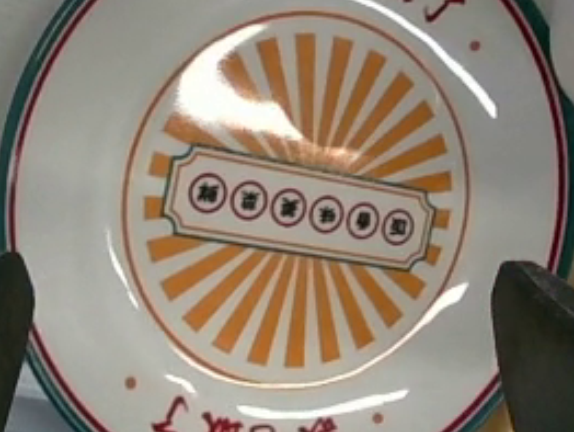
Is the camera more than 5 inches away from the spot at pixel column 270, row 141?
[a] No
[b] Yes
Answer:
[b] Yes
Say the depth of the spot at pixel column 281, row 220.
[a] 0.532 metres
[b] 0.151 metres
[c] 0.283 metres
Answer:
[c] 0.283 metres
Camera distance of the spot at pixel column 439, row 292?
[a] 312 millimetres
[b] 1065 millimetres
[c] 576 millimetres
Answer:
[a] 312 millimetres
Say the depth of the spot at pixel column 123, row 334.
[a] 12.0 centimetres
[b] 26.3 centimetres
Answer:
[b] 26.3 centimetres
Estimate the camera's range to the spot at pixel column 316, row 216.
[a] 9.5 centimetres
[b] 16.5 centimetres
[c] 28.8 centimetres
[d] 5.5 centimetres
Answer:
[c] 28.8 centimetres
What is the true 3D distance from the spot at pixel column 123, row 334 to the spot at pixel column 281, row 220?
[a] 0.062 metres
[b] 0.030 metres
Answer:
[a] 0.062 metres
